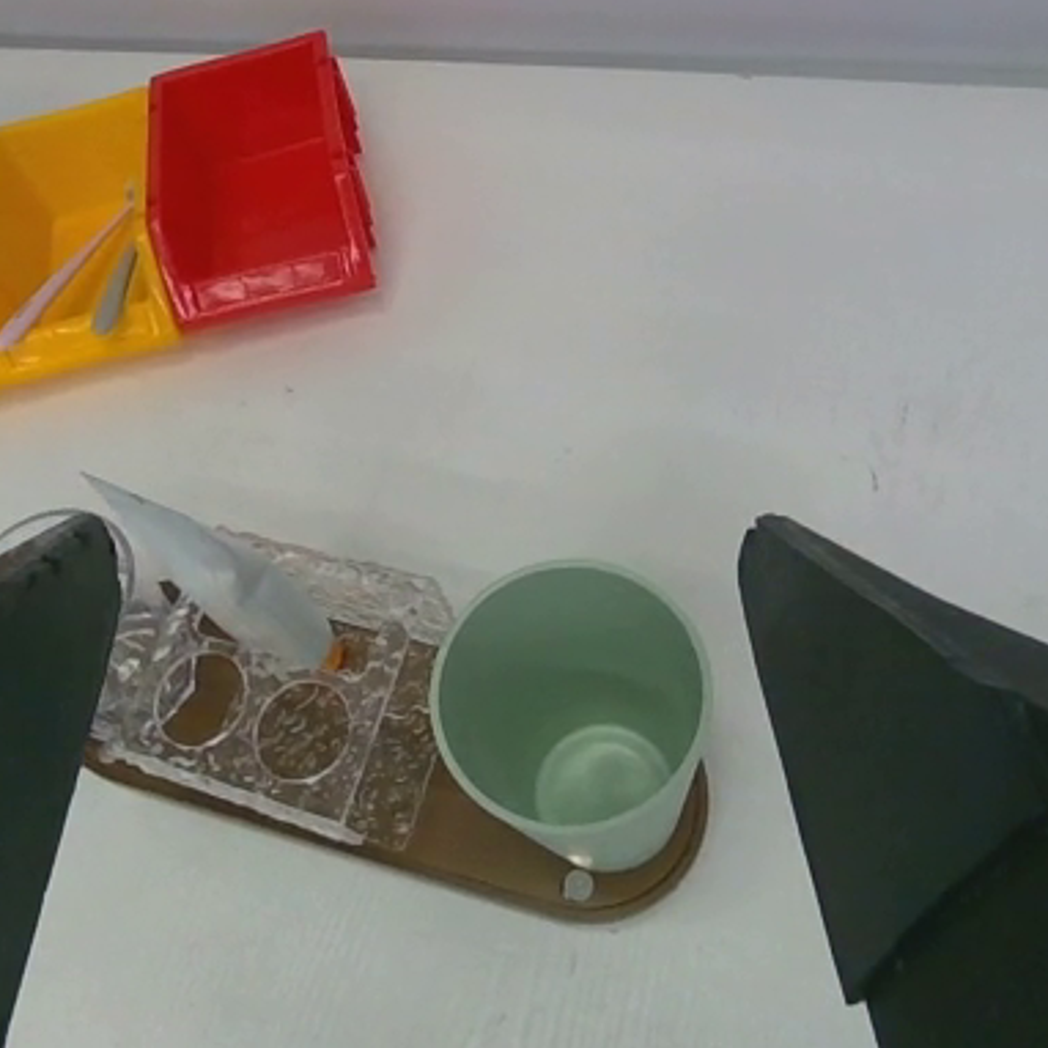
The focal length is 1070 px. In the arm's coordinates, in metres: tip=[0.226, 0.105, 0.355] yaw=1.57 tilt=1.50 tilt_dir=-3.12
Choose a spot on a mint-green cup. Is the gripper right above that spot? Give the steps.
Mint-green cup: pixel (574, 679)
Going straight down, the gripper lands at: (624, 941)
Offset right in the image ≈ -0.006 m
Offset up in the image ≈ 0.083 m
Image right, in the arm's axes = (cos(yaw), sin(yaw)) = (cos(1.57), sin(1.57)) = (0.001, 1.000)
Image up, in the arm's axes = (-sin(yaw), cos(yaw)) = (-1.000, 0.001)
Move = offset right × image right + offset up × image up = -0.006 × (0.001, 1.000) + 0.083 × (-1.000, 0.001) = (-0.083, -0.006) m
New position = tip + move = (0.226, 0.105) + (-0.083, -0.006) = (0.143, 0.099) m
Length of the move = √((-0.083)² + (-0.006)²) = 0.083 m
Lined up (within 0.02 m)? 0.083 ≥ 0.02, so no
